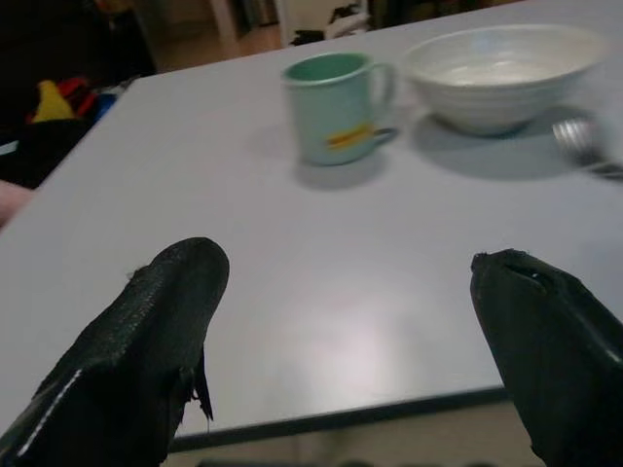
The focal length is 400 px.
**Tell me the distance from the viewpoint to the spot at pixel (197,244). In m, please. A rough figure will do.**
Maybe 0.09m.

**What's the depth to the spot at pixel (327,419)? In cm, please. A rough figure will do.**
Roughly 20cm from the viewpoint.

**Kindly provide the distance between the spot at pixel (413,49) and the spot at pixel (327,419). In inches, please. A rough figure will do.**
Just about 14in.

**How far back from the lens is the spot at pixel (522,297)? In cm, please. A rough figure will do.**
It's about 8cm away.

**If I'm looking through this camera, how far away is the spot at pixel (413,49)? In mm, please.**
Maybe 399mm.

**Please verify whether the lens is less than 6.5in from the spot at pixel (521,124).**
no

